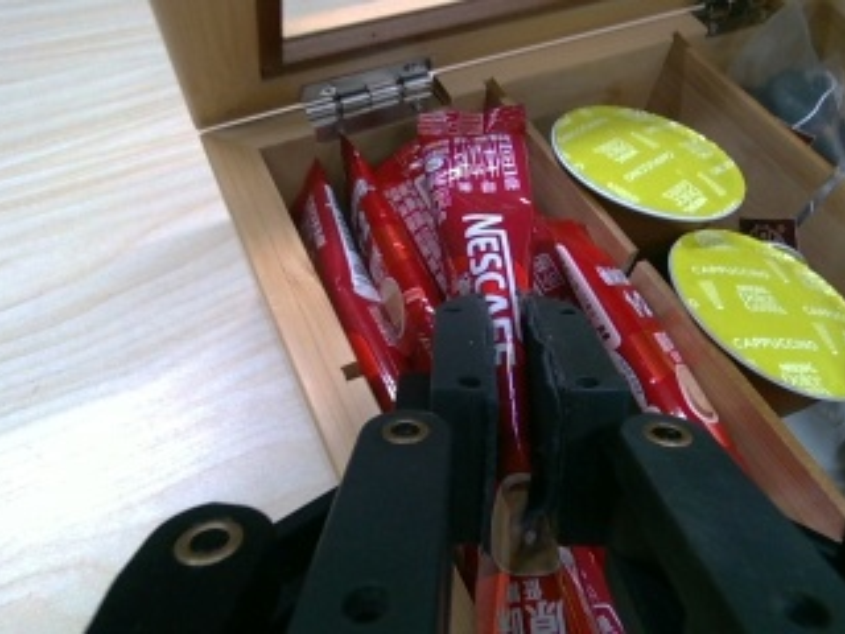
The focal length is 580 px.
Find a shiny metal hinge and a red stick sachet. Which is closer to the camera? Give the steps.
Shiny metal hinge: pixel (360, 99), depth ≈ 15.3 cm
Red stick sachet: pixel (400, 273), depth ≈ 13.2 cm
Compare the depths: 13.2 < 15.3
Closer to the camera: red stick sachet
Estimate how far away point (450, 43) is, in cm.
15.5
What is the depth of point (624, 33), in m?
0.180
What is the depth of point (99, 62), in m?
0.274
